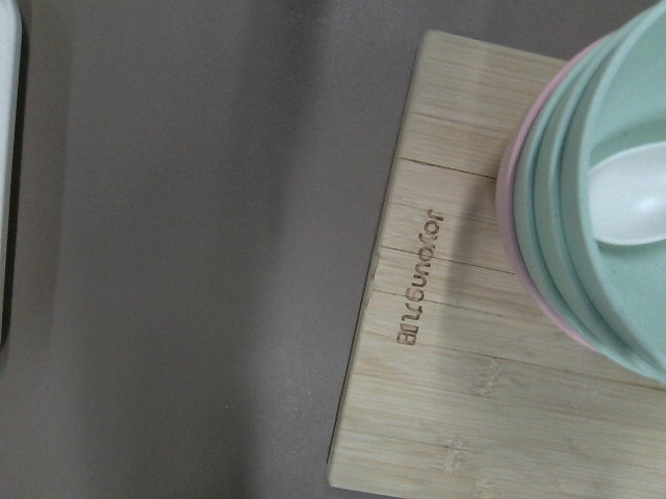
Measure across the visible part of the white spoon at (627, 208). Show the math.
Physical span ≈ 3.5 cm
Endpoints: (627, 150), (627, 244)
Apparent span = 244 - 150 = 94 px
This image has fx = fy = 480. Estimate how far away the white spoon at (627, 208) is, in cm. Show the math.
Depth = focal length × physical span / apparent span = 480 × 3.5 / 94 = 17.9 cm
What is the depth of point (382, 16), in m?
0.25
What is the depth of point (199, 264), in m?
0.26
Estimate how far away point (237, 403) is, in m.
0.27
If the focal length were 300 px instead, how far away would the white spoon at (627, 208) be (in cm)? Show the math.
Depth = focal length × physical span / apparent span = 300 × 3.5 / 94 = 11.2 cm
